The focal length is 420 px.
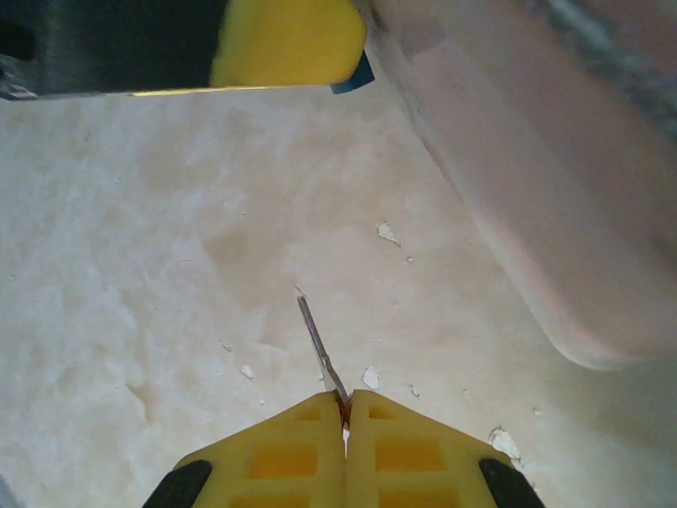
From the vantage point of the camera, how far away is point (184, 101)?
24.0cm

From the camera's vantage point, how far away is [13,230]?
290mm

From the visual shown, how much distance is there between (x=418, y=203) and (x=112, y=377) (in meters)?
0.172

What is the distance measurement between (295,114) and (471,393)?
0.144m

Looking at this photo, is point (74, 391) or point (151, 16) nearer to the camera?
point (151, 16)

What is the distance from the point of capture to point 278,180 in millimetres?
193

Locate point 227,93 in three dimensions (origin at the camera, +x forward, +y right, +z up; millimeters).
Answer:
(225, -60, 89)

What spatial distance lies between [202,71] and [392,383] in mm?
112

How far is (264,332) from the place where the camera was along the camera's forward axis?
17.5 cm

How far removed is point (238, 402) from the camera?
171 mm

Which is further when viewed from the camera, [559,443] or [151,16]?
[559,443]

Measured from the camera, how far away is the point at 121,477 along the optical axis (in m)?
0.189

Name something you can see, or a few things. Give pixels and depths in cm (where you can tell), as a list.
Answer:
- thin silvery metal key (317, 344)
- pale marbled table (159, 265): 21.4 cm

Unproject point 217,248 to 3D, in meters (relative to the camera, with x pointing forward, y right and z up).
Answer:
(0.199, -0.058, 0.005)

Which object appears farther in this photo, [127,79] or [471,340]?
[471,340]

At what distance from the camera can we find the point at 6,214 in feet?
0.984

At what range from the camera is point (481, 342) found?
0.446 ft

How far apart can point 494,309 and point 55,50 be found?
0.132m
